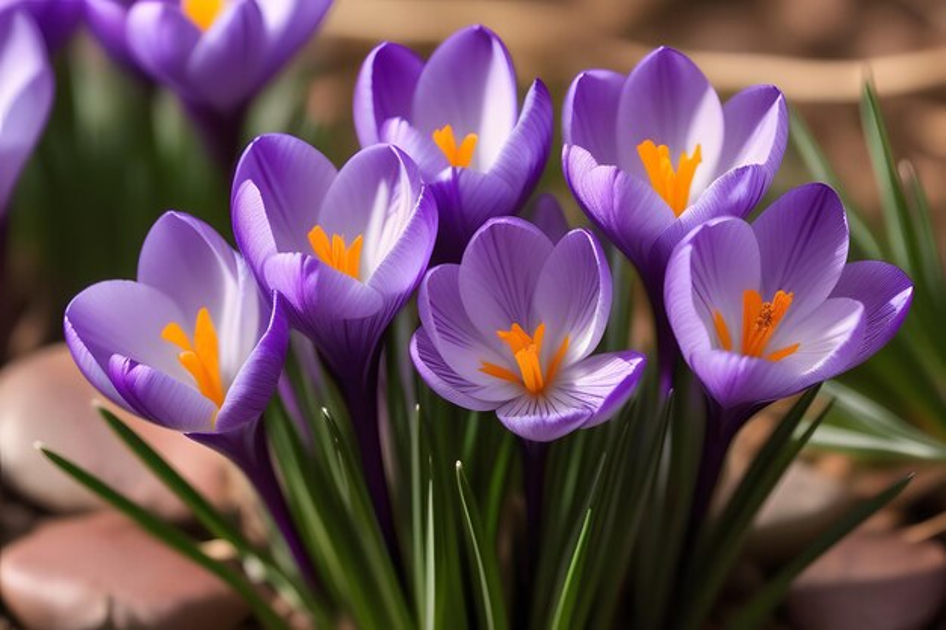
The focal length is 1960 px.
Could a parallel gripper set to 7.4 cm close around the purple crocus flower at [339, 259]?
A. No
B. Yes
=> B. Yes
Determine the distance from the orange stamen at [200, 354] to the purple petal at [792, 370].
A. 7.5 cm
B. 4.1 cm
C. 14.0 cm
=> C. 14.0 cm
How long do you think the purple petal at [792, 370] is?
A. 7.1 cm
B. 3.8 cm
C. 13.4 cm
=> B. 3.8 cm
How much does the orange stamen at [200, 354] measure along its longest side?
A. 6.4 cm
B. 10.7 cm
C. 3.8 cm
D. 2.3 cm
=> D. 2.3 cm
